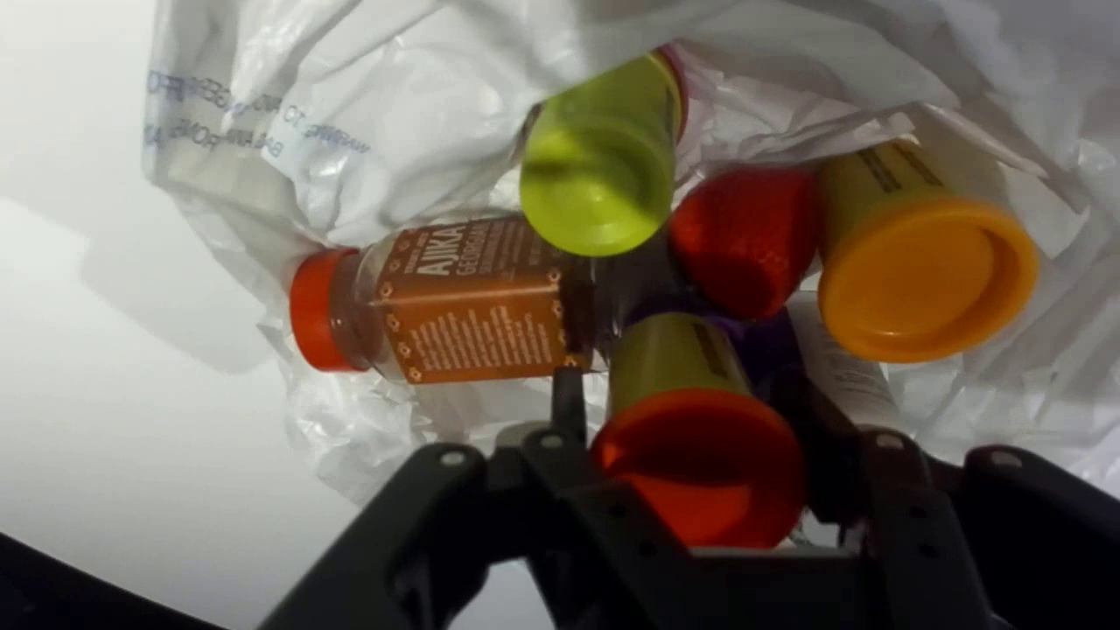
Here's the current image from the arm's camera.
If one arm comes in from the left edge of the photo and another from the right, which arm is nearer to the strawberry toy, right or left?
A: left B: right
B
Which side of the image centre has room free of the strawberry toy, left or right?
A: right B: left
B
